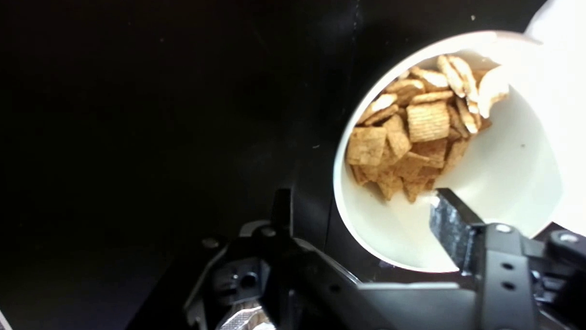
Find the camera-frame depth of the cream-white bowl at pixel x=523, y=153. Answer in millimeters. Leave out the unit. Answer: 178
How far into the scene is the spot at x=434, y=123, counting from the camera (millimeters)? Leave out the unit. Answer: 169
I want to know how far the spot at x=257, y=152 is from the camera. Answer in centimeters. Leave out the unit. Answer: 21.6
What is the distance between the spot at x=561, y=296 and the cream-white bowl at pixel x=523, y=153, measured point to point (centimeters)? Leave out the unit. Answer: 8.8
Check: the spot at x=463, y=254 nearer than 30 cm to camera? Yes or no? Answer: yes
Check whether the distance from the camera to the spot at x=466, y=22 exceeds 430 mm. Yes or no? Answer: no
